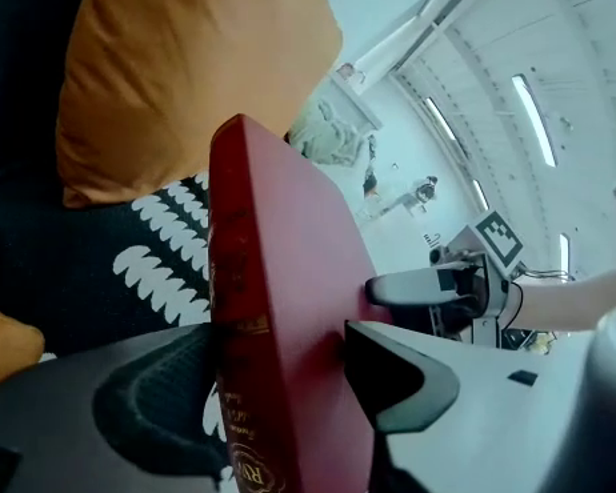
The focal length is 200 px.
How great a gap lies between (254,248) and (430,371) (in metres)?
0.087

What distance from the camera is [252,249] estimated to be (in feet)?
0.304

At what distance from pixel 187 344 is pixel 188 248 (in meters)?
0.170

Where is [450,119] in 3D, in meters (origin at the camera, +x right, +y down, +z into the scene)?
(3.198, -2.658, 3.516)

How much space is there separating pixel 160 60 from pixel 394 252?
362.4 cm

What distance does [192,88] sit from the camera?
0.432ft

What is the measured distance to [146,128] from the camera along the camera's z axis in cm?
12.6

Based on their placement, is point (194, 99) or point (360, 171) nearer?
point (194, 99)

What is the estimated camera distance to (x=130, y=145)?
0.127 m

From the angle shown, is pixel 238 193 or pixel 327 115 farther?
pixel 327 115

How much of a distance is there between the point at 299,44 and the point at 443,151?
18.768 feet

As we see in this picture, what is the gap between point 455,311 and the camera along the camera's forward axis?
0.184m

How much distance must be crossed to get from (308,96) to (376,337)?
52.3cm

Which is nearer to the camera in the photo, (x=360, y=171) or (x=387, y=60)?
(x=360, y=171)

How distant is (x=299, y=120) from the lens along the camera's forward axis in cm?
52.0

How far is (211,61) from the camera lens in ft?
0.402

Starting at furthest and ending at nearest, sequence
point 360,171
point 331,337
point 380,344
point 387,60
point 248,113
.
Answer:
point 387,60 > point 360,171 > point 248,113 > point 331,337 > point 380,344

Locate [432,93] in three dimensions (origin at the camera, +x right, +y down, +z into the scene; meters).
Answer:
(2.771, -3.129, 3.320)

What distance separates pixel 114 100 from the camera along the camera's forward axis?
3.39 inches

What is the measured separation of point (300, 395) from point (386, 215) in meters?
4.142

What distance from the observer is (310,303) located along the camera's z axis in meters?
0.106

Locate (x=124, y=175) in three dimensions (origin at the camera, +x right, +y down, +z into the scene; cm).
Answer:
(-18.4, -7.0, 14.7)

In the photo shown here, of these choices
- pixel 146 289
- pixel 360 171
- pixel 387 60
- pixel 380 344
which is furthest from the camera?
pixel 387 60
